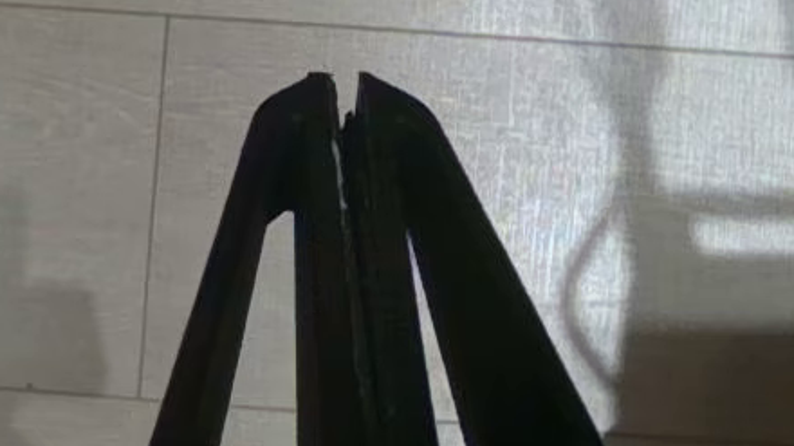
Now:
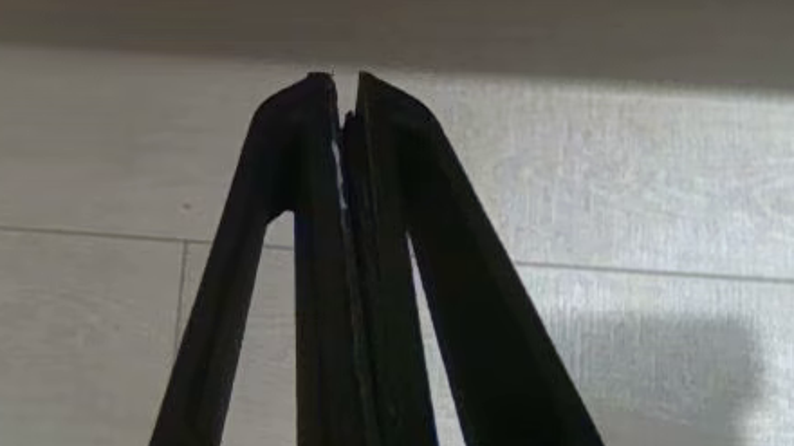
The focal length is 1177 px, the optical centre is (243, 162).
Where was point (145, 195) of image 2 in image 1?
out of view
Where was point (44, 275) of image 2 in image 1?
[4, 57]
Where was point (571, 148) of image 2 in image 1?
out of view
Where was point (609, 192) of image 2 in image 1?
out of view
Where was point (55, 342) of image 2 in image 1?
[20, 135]
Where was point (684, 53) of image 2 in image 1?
out of view
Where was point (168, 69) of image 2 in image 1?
out of view
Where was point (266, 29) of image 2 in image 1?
out of view
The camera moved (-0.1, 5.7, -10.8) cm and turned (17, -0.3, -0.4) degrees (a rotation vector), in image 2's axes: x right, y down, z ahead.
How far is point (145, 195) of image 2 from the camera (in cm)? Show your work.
Same point in image 1: out of view, so can't triangulate
Estimated depth ≈ 72.2 cm
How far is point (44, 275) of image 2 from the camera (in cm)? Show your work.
Same point in image 1: (4, 57)
Lens distortion: small
Without the rotation = (4, 57) rotated by (-17, 0.3, 0.4) degrees = (6, 408)
Disparity in y = 408 − 275 = 133 px
Pixels from centre = 408 − 162 = 246 px
Depth = (focal length × move down − pixels from centre × move ahead) ÷ disparity = (1177 × 5.7 − 246 × (-10.8)) ÷ 133 = (6708.9 − (-2656.8)) ÷ 133 = 9365.7 ÷ 133 = 70.4 cm
